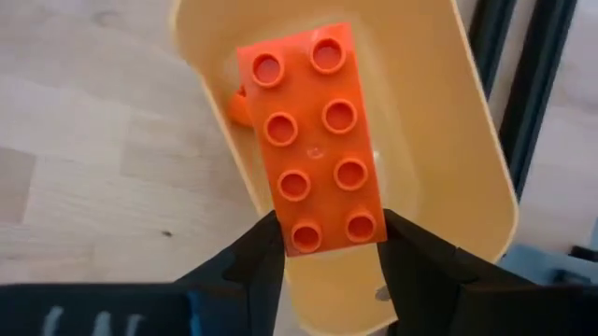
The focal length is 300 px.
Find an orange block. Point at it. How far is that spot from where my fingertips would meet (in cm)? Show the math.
Where the fingertips would meet: pixel (330, 220), depth ≈ 10.9 cm
Orange block: pixel (314, 140), depth ≈ 8.2 cm
Ahead = object depth − fingertip depth = 8.2 − 10.9 = -2.7 cm
Right of the fingertips ≈ -0.7 cm
Down from the fingertips ≈ -2.6 cm
Total distance = √(ahead² + right² + down²) = √((-2.7)² + (-0.7)² + (-2.6)²) = 3.8 cm
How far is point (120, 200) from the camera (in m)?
0.21
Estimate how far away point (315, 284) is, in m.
0.20
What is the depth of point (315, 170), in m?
0.08
